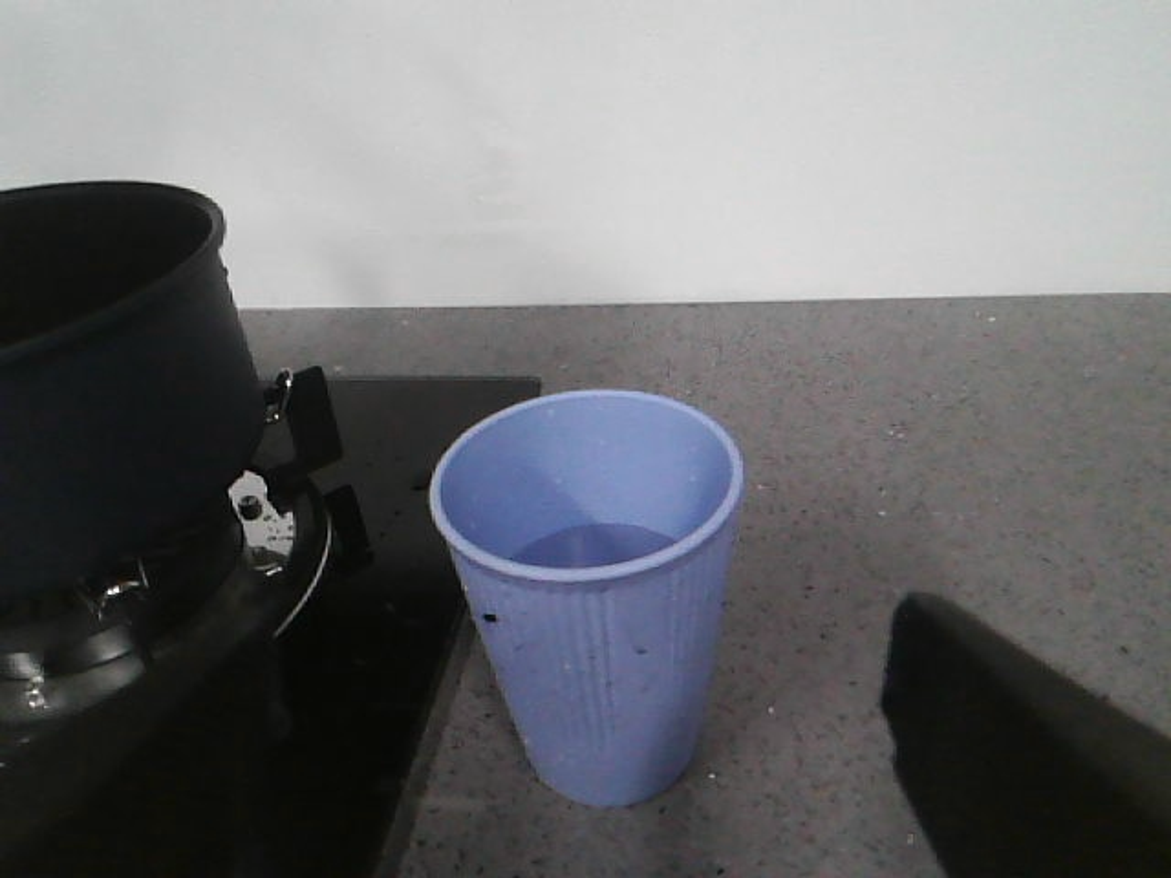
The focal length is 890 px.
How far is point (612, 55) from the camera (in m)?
0.505
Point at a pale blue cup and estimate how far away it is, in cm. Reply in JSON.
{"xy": [597, 586], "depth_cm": 20.5}
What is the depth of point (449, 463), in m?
0.248
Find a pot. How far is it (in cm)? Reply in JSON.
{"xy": [101, 375], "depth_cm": 25.5}
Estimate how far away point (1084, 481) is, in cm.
38.2
